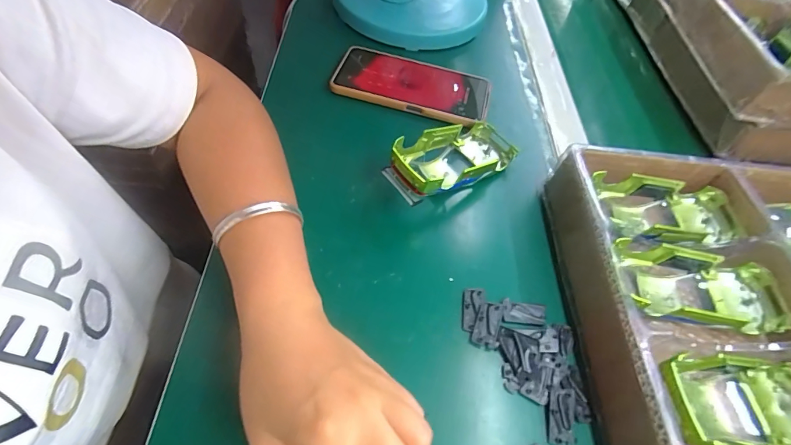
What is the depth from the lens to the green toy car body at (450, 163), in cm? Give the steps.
Opposite edges: (386, 177), (503, 137)
True size parallel to the image plane ~ 11.1 cm
Size in pixels = sqrt((503 - 386)**2 + (177 - 137)**2) = 124 px
Focal length ~ 380 px
Distance from the camera = focal length * true size / size in pixels = 380 * 11.1 / 124 = 34.0 cm
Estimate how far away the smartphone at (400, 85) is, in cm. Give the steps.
Opposite edges: (336, 68), (487, 106)
True size parallel to the image plane ~ 16.7 cm
Size in pixels = sqrt((487 - 336)**2 + (106 - 68)**2) = 156 px
Distance from the camera = focal length * true size / size in pixels = 380 * 16.7 / 156 = 40.7 cm
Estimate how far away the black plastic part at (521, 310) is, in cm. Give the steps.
Opposite edges: (502, 309), (545, 315)
True size parallel to the image plane ~ 3.2 cm
Size in pixels = sqrt((545 - 502)**2 + (315 - 309)**2) = 43 px
Distance from the camera = focal length * true size / size in pixels = 380 * 3.2 / 43 = 28.3 cm
